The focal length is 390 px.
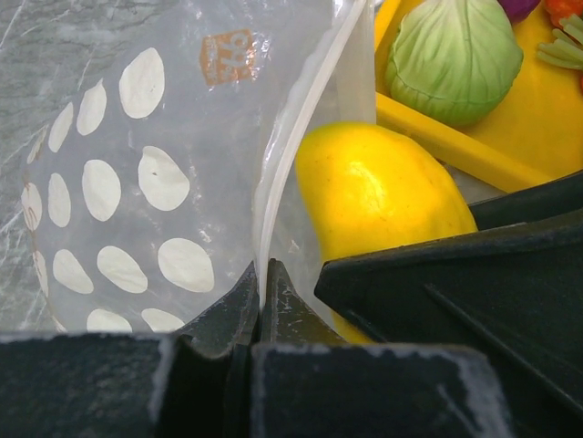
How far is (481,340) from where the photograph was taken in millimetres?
101

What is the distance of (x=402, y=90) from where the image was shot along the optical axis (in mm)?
298

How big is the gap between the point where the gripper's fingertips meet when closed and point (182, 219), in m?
0.05

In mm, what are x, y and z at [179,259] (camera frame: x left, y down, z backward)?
(50, 18, -176)

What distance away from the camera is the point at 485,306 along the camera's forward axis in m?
0.10

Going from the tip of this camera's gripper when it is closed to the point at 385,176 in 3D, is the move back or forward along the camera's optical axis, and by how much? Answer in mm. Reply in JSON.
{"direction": "back", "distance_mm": 23}

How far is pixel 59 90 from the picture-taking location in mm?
331

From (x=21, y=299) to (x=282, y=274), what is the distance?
11.15 inches

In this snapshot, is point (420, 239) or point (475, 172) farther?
point (475, 172)

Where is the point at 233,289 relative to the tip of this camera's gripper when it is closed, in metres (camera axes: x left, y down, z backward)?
(0.008, 0.001, 0.041)

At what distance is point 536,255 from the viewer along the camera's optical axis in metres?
0.09

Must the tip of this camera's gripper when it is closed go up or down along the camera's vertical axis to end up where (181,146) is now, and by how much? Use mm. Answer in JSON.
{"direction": "up", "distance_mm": 49}

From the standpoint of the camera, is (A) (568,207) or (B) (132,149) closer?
(A) (568,207)

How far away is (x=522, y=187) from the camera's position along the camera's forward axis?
0.988 feet

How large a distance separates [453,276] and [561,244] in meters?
0.03

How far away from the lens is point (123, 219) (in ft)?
0.61

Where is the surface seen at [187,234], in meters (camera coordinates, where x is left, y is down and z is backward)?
(0.046, 0.007, -0.172)

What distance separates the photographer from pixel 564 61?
0.35m

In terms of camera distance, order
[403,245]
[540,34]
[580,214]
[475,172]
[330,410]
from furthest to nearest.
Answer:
[540,34], [475,172], [403,245], [580,214], [330,410]

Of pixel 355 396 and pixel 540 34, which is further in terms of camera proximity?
pixel 540 34

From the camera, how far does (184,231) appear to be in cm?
17.2

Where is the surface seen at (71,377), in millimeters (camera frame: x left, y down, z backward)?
(18, 13, -31)

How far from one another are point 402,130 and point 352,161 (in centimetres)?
19.5

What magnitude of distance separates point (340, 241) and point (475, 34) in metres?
0.22

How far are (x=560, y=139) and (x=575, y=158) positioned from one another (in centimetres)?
2.1

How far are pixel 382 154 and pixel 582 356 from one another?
0.07m

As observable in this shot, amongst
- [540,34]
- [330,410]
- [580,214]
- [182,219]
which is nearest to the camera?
[330,410]
